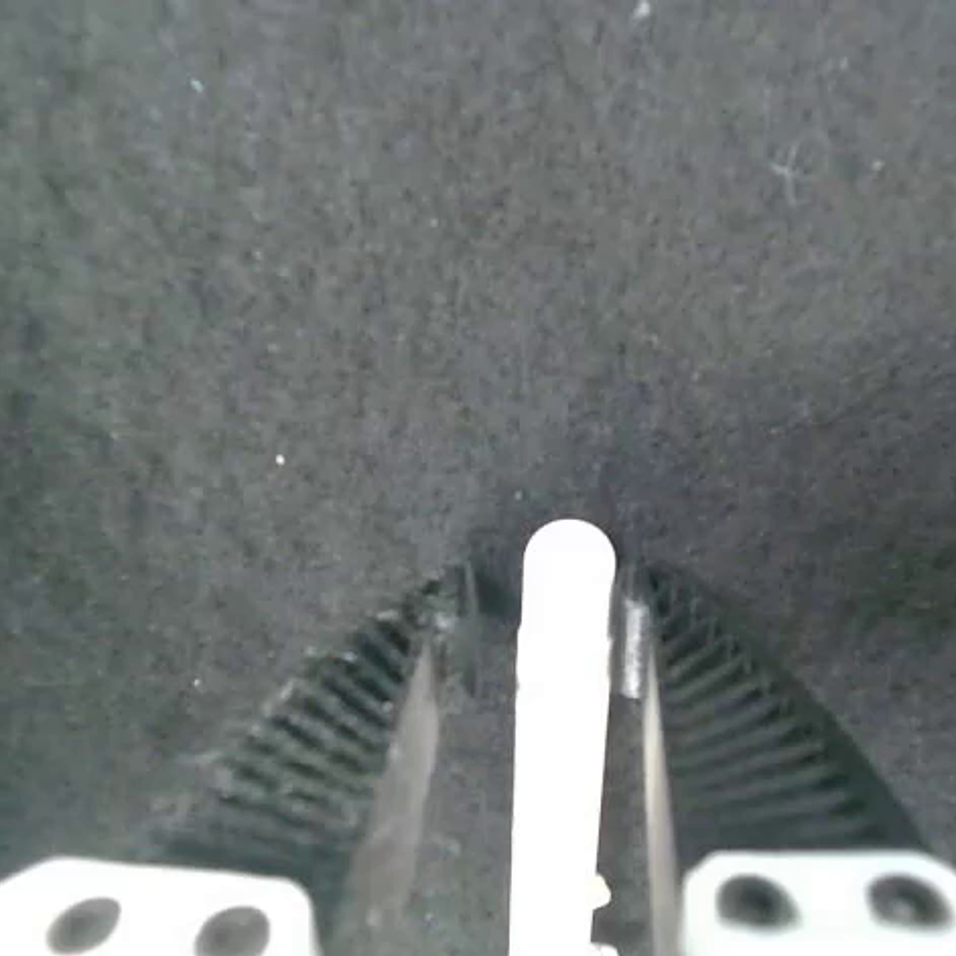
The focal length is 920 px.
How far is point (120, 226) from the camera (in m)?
0.108
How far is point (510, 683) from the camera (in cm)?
12.6
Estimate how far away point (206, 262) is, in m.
0.109
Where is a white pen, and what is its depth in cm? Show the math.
Location: (565, 689)
Edge pixels: (514, 746), (605, 746)
Apparent size = 605 − 514 = 91 px
True size ≈ 1.2 cm
Depth = focal length × true size / apparent size = 920 × 1.2 / 91 = 12.1 cm
